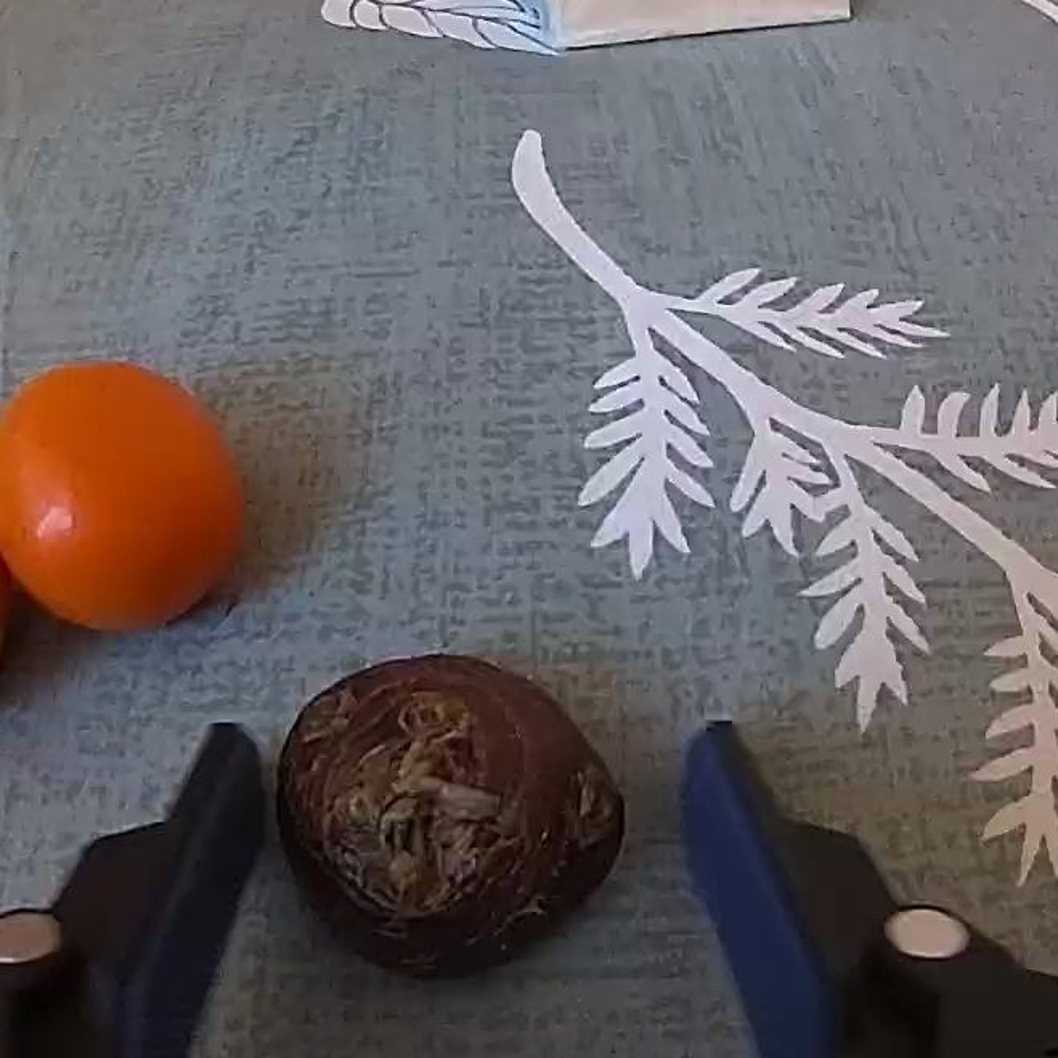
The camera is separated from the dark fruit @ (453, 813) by four inches.
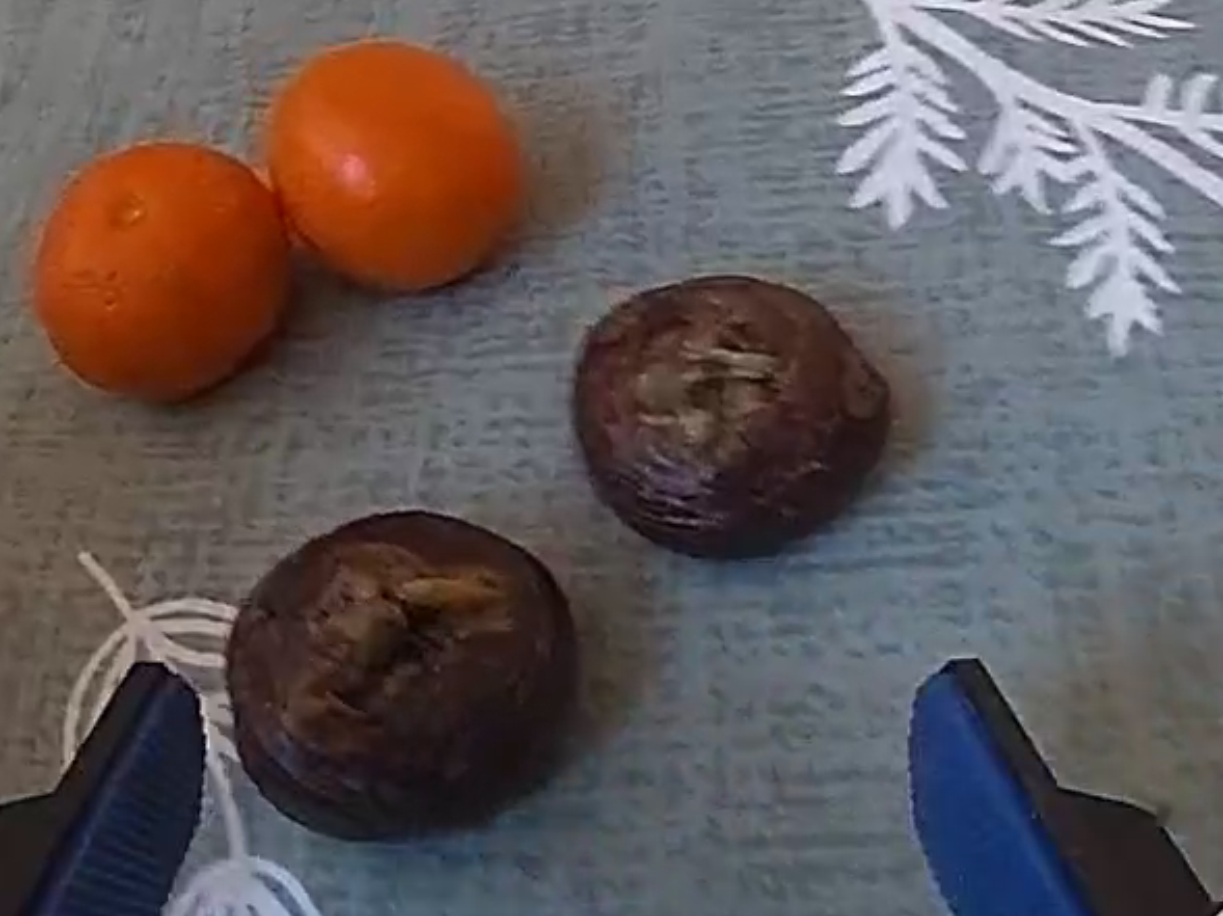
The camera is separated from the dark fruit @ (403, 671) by five inches.
